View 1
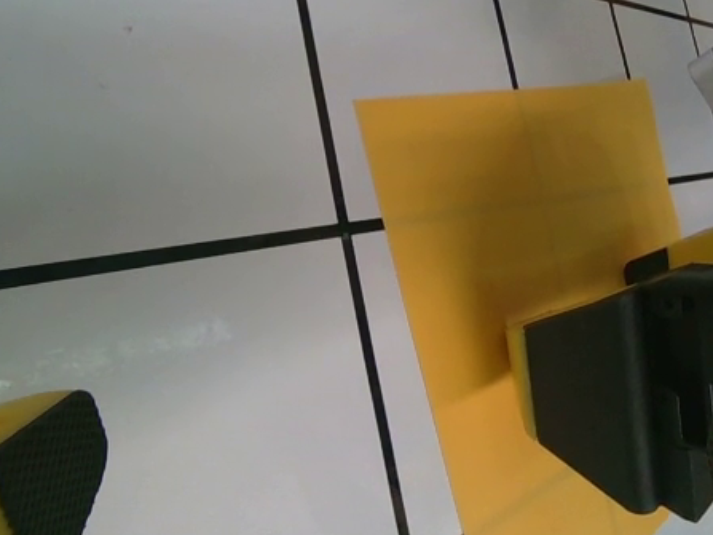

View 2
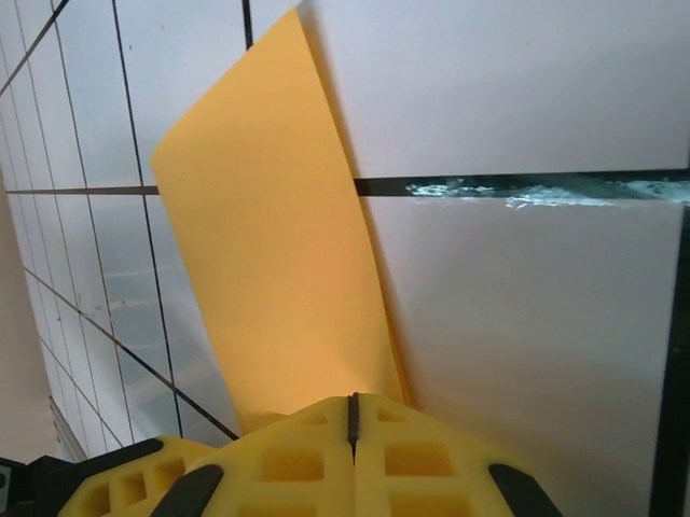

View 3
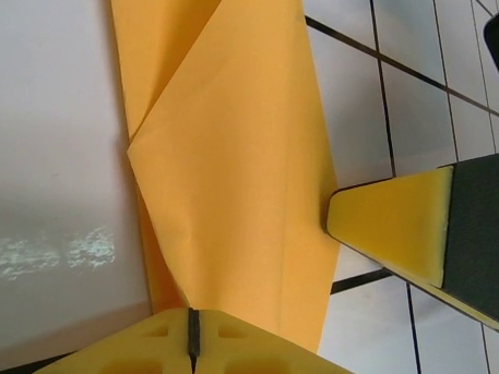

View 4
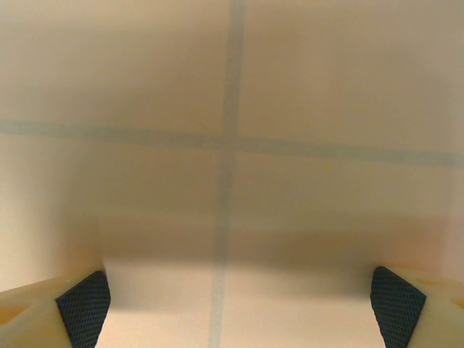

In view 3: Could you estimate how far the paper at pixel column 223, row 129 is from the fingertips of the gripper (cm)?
4.7 centimetres
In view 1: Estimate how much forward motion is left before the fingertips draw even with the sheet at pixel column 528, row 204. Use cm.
15.2 centimetres
